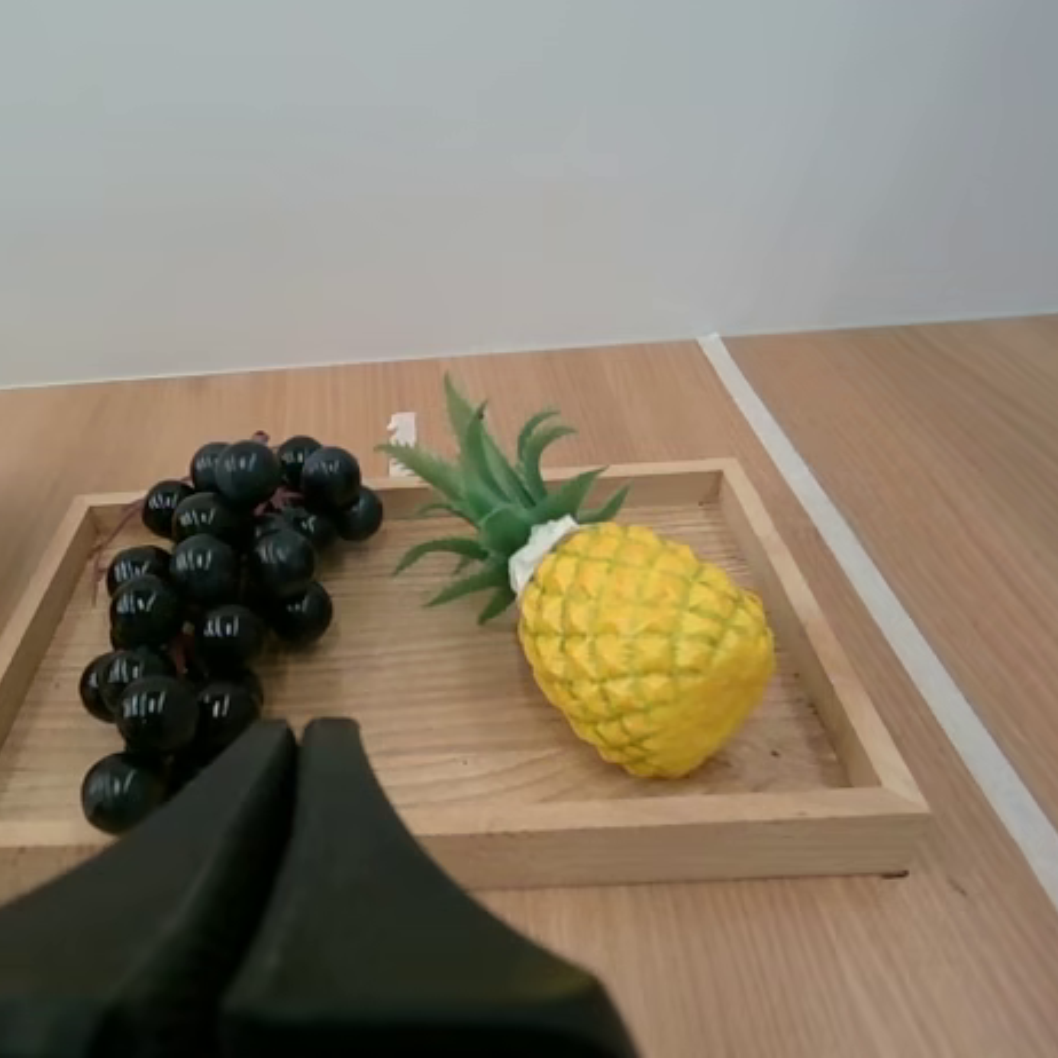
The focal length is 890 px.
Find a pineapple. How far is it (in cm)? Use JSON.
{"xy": [649, 646], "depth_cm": 21.7}
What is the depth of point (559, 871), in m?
0.23
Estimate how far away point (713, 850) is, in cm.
22.2
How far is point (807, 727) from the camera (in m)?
0.26
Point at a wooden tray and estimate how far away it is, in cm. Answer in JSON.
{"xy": [516, 804], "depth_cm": 24.3}
